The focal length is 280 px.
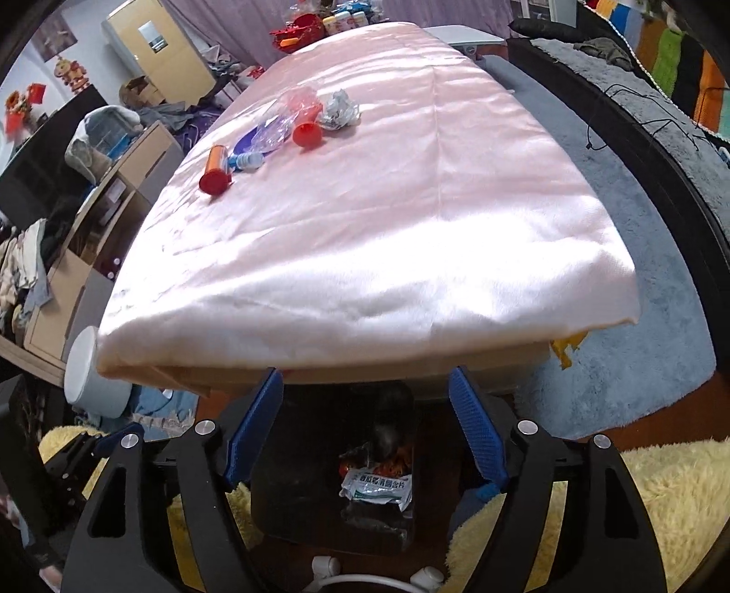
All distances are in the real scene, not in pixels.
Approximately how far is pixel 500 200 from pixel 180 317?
23.7 cm

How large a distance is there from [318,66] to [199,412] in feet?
2.885

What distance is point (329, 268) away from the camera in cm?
15.8

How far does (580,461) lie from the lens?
2.17 inches

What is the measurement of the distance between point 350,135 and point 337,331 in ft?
0.623

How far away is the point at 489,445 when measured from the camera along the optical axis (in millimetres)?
69

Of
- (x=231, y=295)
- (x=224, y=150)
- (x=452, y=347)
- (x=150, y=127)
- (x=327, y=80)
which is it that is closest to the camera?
(x=452, y=347)

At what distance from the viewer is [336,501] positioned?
1.262 feet

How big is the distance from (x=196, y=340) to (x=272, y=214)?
11.2cm

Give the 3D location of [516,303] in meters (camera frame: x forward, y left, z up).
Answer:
(0.117, -0.070, -0.003)

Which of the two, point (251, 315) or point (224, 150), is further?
point (224, 150)

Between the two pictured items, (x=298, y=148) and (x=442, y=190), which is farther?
(x=298, y=148)

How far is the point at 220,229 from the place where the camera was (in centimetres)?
22.7

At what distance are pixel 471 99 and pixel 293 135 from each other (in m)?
0.176

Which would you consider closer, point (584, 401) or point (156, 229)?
point (156, 229)

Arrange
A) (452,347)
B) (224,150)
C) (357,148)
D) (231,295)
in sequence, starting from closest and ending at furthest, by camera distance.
1. (452,347)
2. (231,295)
3. (357,148)
4. (224,150)

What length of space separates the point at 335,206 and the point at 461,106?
161mm

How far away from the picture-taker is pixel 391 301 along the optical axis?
0.138m

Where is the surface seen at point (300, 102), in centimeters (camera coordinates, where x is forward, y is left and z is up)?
(22.6, 6.3, 19.1)

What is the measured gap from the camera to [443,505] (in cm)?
35.6

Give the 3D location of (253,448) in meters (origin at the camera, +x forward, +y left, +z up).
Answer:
(0.075, 0.035, -0.048)

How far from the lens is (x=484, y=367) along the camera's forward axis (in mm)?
254

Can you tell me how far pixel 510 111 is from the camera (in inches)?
7.38
